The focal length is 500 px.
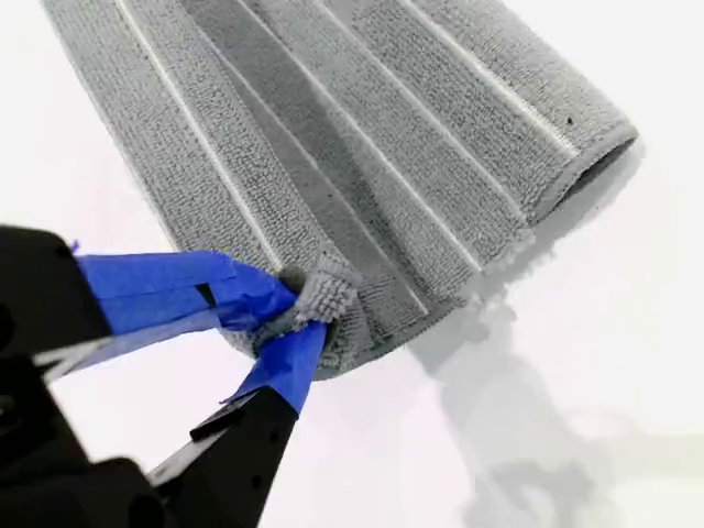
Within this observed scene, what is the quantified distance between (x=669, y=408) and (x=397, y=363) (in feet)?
0.29

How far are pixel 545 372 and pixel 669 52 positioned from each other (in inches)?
4.17

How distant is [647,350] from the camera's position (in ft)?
0.49

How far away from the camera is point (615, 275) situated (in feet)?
0.50

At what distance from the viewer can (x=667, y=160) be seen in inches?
6.07

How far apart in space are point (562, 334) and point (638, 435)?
3.7 centimetres

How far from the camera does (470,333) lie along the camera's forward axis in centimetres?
17.6

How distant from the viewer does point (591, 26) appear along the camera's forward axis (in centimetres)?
16.5

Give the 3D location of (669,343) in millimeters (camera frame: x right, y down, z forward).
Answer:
(92, 24, 147)

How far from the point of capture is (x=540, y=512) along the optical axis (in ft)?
0.56

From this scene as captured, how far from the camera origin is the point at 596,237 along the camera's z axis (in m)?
0.16

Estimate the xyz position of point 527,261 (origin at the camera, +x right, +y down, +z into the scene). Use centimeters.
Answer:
(5.7, -0.1, 16.7)

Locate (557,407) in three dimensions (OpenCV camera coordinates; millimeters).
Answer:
(66, 47, 164)

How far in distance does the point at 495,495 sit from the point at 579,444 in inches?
1.41

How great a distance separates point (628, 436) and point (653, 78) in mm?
111

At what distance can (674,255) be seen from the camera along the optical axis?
14.9cm

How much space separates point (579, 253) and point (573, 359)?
34mm

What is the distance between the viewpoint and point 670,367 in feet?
0.48
